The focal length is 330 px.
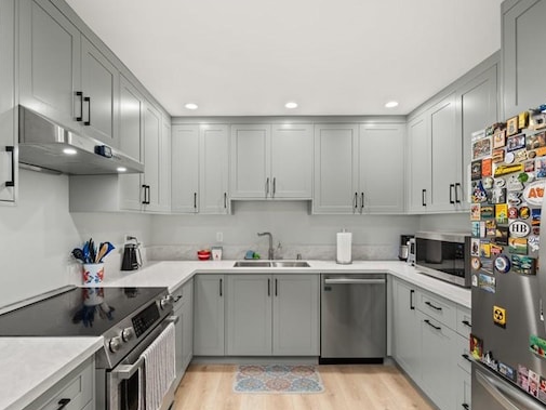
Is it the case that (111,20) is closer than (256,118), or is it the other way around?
(111,20)

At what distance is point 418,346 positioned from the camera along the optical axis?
2.53 meters

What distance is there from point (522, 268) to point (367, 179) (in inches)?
90.1

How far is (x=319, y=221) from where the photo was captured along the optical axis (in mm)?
3742

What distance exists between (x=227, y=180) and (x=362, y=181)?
143cm

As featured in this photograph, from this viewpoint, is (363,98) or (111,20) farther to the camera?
(363,98)

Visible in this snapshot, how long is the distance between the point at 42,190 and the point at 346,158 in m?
2.69

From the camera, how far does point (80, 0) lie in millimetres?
1640

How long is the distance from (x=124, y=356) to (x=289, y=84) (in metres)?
2.20

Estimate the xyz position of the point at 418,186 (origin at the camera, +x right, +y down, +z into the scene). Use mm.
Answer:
(1404, -174, 3172)

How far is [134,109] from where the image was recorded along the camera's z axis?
2.51 metres

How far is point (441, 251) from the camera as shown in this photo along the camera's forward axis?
2612 mm

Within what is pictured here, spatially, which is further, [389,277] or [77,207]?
[389,277]

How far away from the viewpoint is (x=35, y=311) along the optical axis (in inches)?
62.8

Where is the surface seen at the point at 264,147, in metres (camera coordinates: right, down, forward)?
(-0.09, -0.61, 3.48)

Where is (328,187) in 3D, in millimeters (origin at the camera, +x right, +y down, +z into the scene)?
(584, -181, 3479)

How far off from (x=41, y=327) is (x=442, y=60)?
2.76 meters

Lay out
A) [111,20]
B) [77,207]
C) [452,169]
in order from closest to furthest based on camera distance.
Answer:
[111,20]
[77,207]
[452,169]

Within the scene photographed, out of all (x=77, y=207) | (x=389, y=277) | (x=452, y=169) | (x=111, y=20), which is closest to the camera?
(x=111, y=20)

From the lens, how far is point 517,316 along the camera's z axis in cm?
128

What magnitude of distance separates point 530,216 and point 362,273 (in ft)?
6.34

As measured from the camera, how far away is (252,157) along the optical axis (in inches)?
137

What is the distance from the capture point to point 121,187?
7.64 feet
